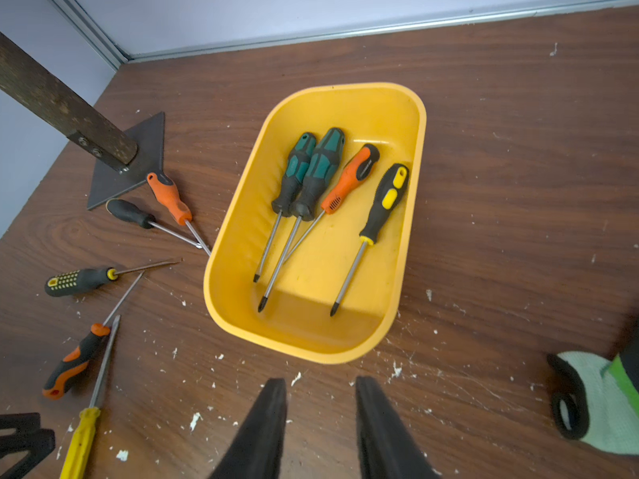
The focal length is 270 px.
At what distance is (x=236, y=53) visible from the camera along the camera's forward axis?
1.701 ft

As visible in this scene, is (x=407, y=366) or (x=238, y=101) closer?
(x=407, y=366)

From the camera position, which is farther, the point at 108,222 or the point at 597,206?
the point at 108,222

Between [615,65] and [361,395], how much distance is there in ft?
1.362

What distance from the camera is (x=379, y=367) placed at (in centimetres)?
23.2

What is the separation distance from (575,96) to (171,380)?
0.505 meters

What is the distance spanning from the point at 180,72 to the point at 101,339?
1.644ft

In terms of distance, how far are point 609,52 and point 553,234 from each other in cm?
21.9

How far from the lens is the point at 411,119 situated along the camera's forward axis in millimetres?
264

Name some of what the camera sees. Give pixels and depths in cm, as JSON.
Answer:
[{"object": "yellow storage box", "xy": [311, 352], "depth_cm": 18.5}]

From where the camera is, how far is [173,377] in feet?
0.919

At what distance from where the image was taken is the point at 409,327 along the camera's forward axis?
0.237m

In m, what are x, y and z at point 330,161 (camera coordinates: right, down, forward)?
(0.011, -0.079, 0.293)

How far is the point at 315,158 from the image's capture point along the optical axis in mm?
292

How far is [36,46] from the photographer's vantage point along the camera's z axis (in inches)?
20.25

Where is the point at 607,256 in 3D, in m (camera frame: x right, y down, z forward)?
(0.229, 0.013, 0.222)

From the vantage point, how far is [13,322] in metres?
0.386

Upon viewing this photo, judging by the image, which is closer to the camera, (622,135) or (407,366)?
(407,366)
